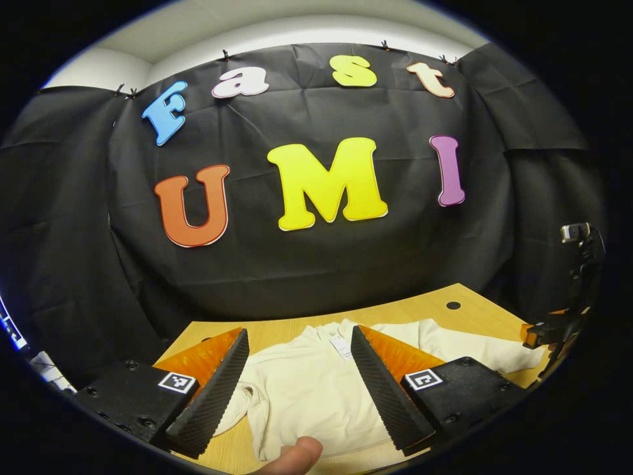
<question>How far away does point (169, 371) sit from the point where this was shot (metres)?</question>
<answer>About 0.062 m.</answer>
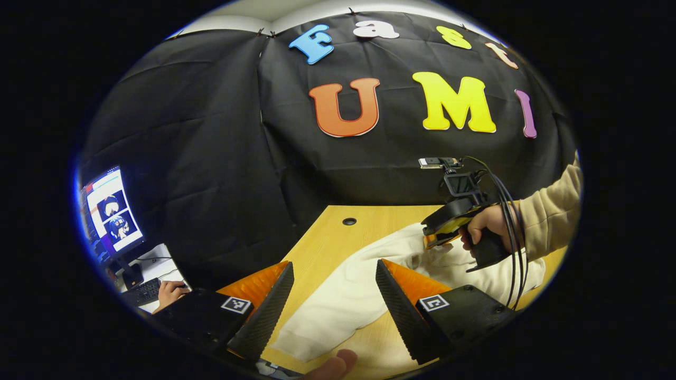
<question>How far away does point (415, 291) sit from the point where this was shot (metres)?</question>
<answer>About 0.082 m.</answer>
